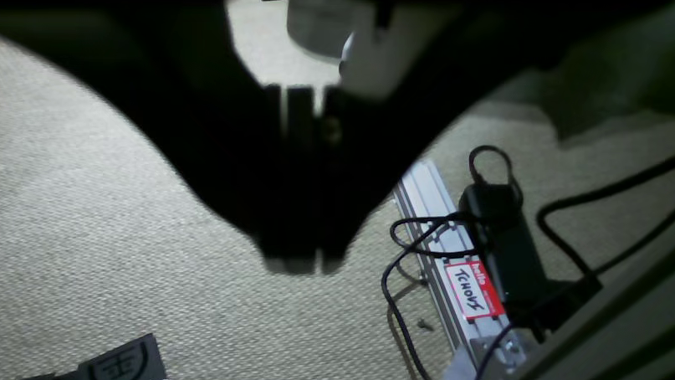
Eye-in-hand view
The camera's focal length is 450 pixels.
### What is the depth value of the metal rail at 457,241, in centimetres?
66.0 centimetres

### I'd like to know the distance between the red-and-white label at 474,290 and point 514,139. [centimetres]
40.9 centimetres

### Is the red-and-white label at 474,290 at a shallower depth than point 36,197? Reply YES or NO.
YES

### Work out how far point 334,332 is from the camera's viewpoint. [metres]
0.597 metres

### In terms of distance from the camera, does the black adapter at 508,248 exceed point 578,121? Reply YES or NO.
NO

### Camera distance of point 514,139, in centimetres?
90.5 centimetres

